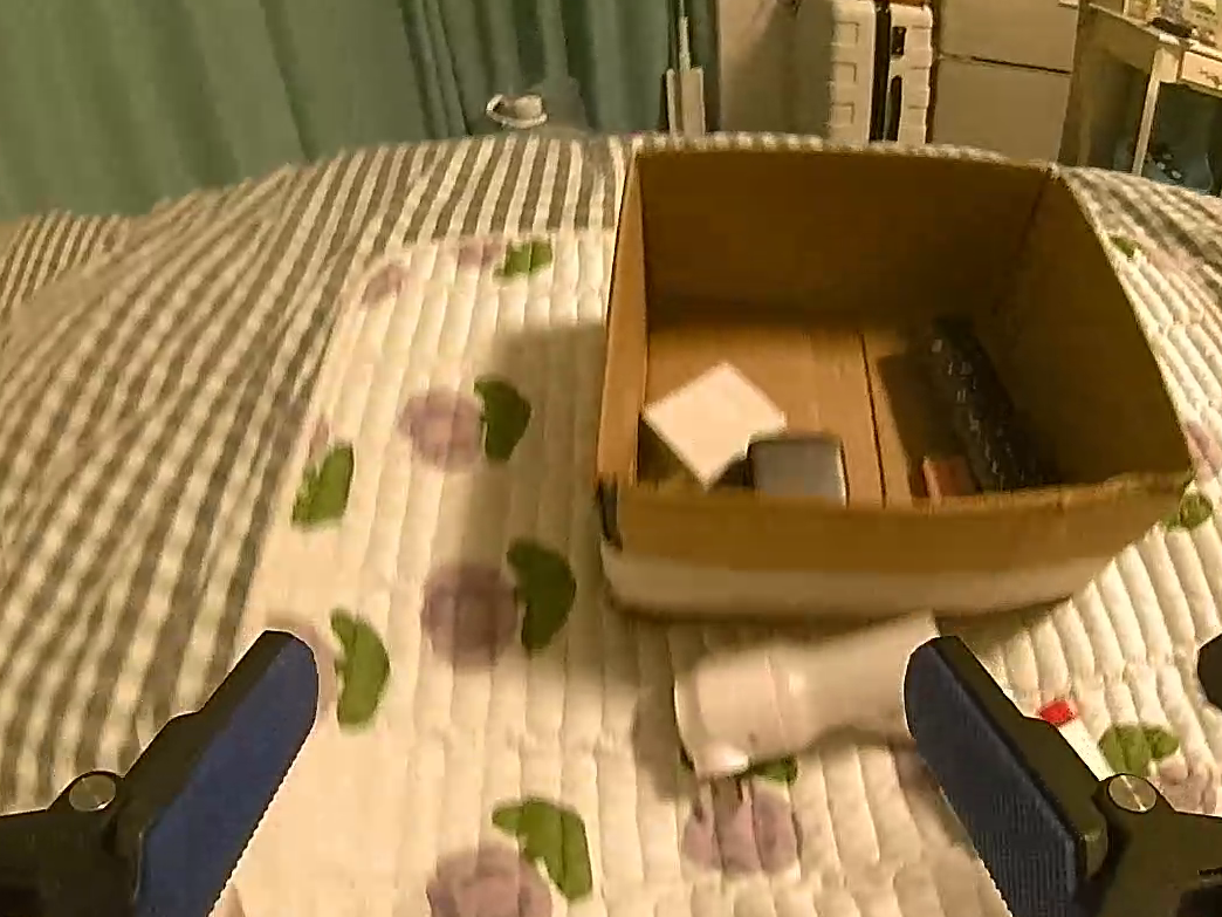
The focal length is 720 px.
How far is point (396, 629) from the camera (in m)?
0.279
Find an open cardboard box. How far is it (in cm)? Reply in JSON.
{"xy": [859, 542], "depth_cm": 22.0}
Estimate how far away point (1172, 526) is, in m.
0.275
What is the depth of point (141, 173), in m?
0.945
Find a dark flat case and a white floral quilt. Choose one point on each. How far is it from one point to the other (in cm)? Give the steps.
Dark flat case: pixel (797, 469), depth ≈ 29.1 cm
White floral quilt: pixel (461, 806), depth ≈ 23.8 cm
Offset across the image ≈ 18.1 cm
Depth offset = 29.1 - 23.8 = 5.3 cm
Distance = √(offset across the image² + depth offset²) = √(18.1² + 5.3²) = 18.9 cm
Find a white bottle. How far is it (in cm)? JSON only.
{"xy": [801, 695], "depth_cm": 23.5}
